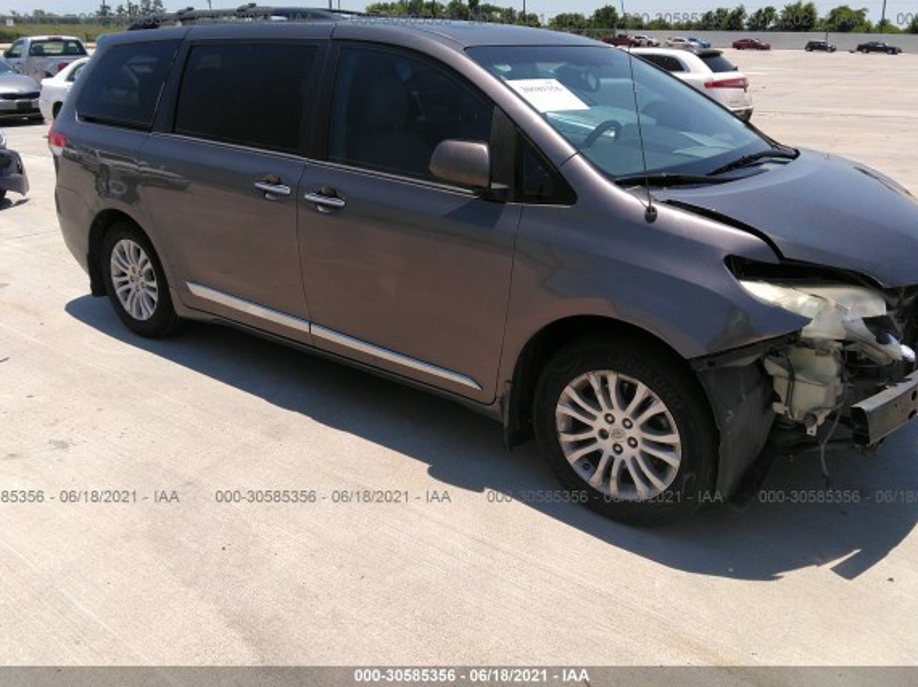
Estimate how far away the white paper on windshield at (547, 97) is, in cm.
345.7
